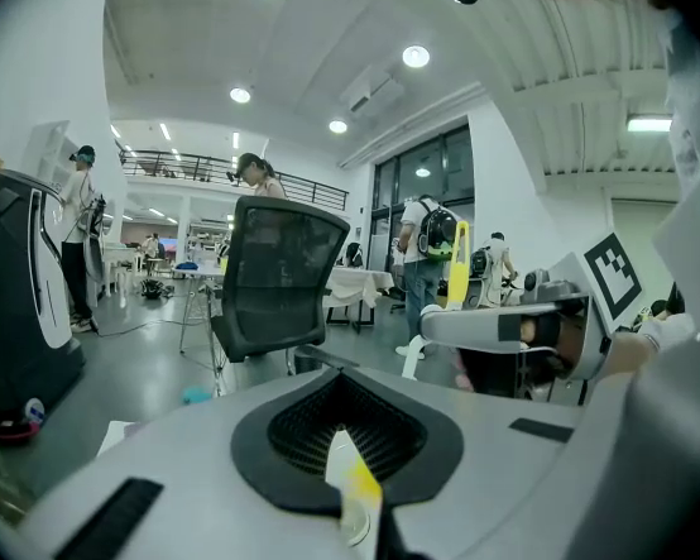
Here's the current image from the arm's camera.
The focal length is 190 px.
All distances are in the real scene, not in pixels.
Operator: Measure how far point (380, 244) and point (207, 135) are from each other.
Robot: That's roughly 6527mm.
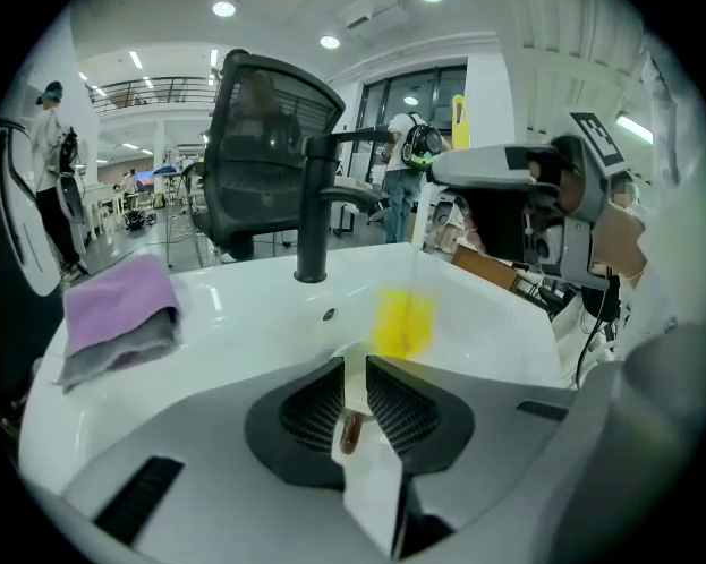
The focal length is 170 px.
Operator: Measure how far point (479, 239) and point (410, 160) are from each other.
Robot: That's roughly 1636mm.
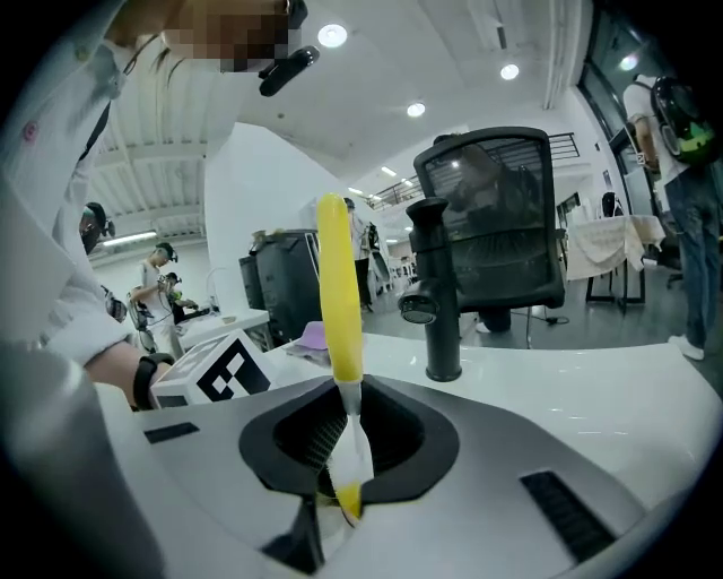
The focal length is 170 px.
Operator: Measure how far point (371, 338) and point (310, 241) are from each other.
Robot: That's roughly 1214mm.
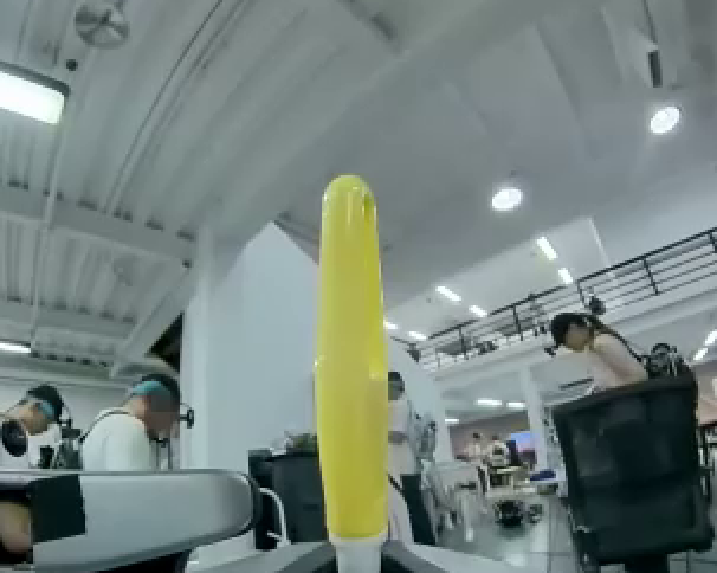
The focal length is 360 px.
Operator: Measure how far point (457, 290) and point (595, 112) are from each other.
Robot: That's roughly 4451mm.
